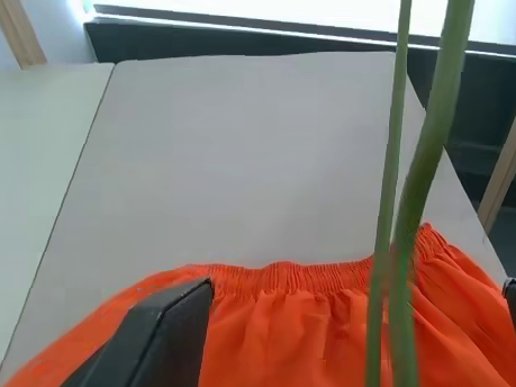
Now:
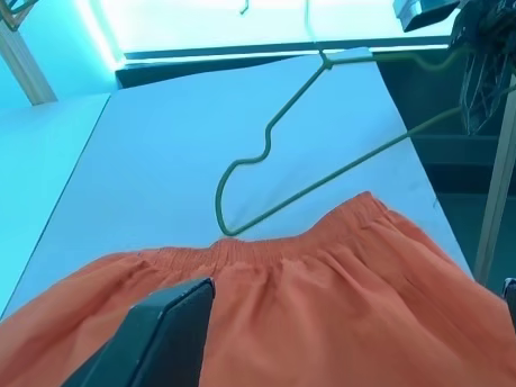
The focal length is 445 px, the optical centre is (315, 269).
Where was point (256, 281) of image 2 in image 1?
[324, 314]
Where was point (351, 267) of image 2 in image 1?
[418, 305]
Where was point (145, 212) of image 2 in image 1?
[173, 213]
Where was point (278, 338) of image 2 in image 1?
[355, 380]
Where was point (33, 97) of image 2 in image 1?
[21, 56]
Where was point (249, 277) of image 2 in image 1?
[313, 308]
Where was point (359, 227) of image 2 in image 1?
[419, 261]
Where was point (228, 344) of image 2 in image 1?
[303, 385]
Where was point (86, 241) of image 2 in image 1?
[107, 241]
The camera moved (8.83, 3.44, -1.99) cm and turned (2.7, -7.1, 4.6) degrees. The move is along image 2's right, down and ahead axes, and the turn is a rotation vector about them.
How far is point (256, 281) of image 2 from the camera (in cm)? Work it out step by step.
In image 1: (324, 314)
Lens distortion: small
Without the rotation = (324, 314) rotated by (-2.7, 7.1, -4.6) degrees = (384, 333)
Parallax in x = 384 - 256 = 128 px
Pixels from centre = 384 - 315 = 69 px
Depth = (focal length × move right - pixels from centre × move ahead) / parallax = (445 × 8.83 - 69 × (-1.99)) / 128 = (3929.35 - (-137.31)) / 128 = 4066.66 / 128 = 31.8 cm
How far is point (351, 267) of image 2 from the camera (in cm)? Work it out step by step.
In image 1: (418, 305)
Lens distortion: small
Without the rotation = (418, 305) rotated by (-2.7, 7.1, -4.6) degrees = (482, 317)
Parallax in x = 482 - 351 = 131 px
Pixels from centre = 482 - 315 = 167 px
Depth = (focal length × move right - pixels from centre × move ahead) / parallax = (445 × 8.83 - 167 × (-1.99)) / 131 = (3929.35 - (-332.33)) / 131 = 4261.68 / 131 = 32.5 cm
